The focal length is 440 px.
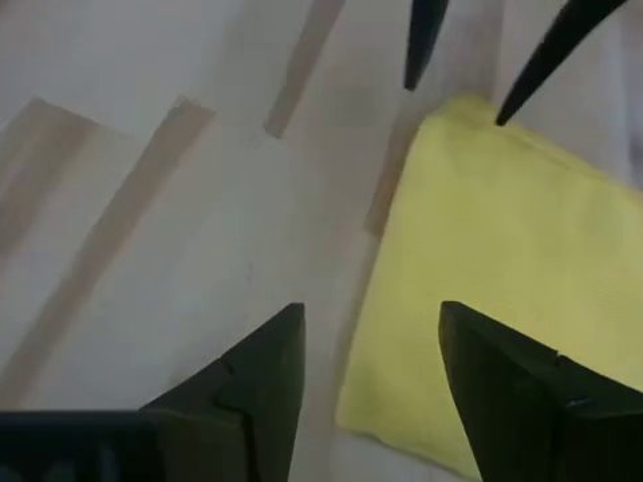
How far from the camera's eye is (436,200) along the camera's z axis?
19.1 cm

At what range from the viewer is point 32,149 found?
0.155m

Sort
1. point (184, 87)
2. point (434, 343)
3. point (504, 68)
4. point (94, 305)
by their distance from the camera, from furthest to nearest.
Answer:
point (504, 68), point (184, 87), point (434, 343), point (94, 305)

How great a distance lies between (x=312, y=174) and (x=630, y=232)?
6.33 inches

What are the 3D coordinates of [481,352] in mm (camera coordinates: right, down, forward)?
(30, 21, 81)

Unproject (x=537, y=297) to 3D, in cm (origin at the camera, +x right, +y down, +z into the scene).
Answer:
(9.1, 2.4, 18.0)

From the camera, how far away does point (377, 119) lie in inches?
8.04

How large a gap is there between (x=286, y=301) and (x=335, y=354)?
2.5 centimetres

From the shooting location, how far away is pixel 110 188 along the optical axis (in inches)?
6.13

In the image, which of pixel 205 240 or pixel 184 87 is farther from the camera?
pixel 184 87

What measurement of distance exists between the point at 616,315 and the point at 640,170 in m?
0.105

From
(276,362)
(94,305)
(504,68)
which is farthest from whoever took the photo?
(504,68)

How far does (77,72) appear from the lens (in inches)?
6.84

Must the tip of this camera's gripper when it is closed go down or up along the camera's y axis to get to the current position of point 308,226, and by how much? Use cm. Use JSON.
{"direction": "up", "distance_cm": 2.5}

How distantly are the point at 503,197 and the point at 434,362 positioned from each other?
0.089m

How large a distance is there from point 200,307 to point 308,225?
51mm

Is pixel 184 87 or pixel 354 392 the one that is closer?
pixel 354 392

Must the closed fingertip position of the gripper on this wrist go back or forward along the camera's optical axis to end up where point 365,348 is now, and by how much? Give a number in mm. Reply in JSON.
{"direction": "forward", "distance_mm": 44}

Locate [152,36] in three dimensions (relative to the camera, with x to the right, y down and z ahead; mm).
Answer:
(-75, -90, 192)

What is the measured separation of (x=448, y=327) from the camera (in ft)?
0.321

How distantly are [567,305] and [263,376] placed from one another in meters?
0.162

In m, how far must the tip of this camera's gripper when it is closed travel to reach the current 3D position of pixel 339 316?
0.048

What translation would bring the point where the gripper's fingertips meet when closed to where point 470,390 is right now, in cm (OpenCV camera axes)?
(1.8, 1.1, -2.3)

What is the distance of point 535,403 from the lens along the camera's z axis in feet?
0.211

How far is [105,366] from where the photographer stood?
5.11 inches

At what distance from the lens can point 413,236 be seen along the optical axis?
0.587ft
